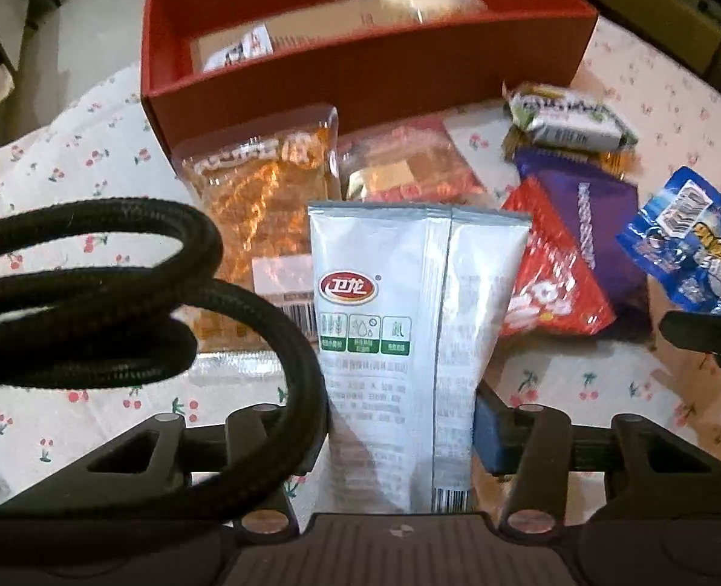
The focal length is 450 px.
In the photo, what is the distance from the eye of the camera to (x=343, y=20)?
1.041ft

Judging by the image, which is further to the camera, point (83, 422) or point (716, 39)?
point (716, 39)

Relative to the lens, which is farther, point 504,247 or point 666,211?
point 666,211

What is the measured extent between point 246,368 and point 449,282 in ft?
0.338

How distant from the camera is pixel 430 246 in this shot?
130 mm

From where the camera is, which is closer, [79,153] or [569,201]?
[569,201]

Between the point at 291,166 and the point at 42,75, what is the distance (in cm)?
106.8

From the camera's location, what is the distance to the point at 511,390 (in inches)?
7.37

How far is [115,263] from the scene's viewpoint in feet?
0.722

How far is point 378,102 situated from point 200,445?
0.702 ft

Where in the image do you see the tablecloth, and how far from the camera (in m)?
(704, 129), 0.270 m

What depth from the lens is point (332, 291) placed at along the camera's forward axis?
0.446ft

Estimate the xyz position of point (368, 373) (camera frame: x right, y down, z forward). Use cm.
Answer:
(0.2, 2.3, 12.7)

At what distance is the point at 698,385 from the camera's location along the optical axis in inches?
7.17

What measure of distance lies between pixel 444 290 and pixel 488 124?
18.0 cm

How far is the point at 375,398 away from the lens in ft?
0.412

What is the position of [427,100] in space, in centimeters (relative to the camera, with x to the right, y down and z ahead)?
(3.9, -11.7, 25.5)

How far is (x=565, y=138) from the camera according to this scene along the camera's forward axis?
227 mm
